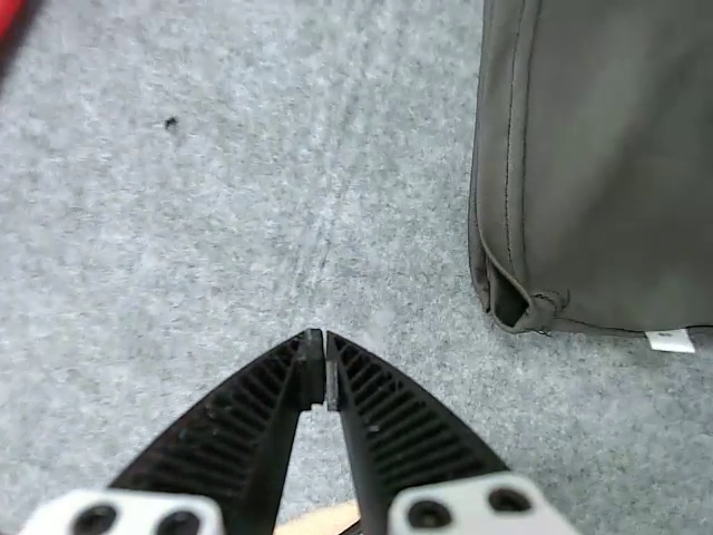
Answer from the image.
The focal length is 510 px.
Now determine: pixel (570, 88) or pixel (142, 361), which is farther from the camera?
pixel (142, 361)
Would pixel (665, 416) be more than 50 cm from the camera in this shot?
no
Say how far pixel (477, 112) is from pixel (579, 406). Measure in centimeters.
13.2 cm
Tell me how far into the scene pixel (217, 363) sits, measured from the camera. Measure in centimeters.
23.2 cm
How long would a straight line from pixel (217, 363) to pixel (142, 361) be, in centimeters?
3.6 cm
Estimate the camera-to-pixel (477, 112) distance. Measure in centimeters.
20.4 cm
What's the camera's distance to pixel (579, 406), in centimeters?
21.9 cm
